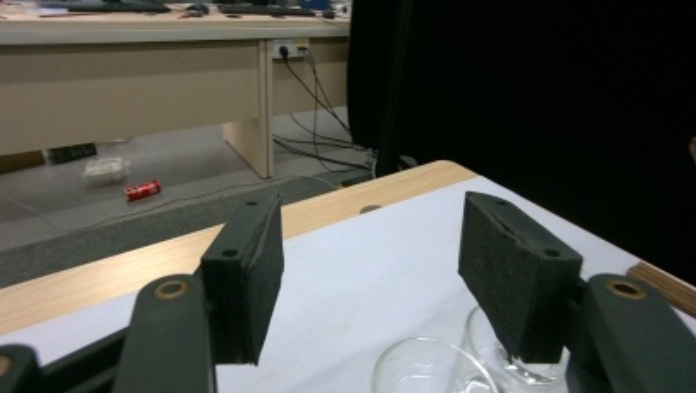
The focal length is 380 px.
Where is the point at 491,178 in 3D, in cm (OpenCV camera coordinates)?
(54.9, -7.0, 143.4)

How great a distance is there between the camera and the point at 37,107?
1.219m

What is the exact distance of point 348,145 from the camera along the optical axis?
7.668 feet

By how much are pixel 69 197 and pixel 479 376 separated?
191.9cm

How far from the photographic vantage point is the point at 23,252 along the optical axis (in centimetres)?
130.6

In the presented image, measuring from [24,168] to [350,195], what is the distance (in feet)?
6.541

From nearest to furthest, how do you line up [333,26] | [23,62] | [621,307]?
1. [621,307]
2. [23,62]
3. [333,26]

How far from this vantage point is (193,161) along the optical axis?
2.008m

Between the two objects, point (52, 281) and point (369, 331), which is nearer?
point (369, 331)

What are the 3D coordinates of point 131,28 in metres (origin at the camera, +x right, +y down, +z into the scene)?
(-0.735, -0.571, 1.242)

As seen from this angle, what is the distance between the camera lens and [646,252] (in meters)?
1.107

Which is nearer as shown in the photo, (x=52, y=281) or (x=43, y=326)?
(x=43, y=326)

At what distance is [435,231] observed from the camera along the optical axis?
48.9cm

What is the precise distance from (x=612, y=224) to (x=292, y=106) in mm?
1356

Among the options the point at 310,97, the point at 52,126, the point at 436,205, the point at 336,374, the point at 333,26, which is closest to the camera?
the point at 336,374

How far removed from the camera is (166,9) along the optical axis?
4.906 ft

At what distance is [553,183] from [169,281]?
1393mm

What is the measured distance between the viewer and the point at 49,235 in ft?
4.576

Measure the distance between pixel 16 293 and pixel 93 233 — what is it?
4.088 feet

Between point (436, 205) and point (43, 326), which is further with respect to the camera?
point (436, 205)

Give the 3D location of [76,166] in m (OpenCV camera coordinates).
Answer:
(-1.376, -0.153, 1.854)

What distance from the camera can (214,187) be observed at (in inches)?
71.23

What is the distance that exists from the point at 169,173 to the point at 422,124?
4.172 ft
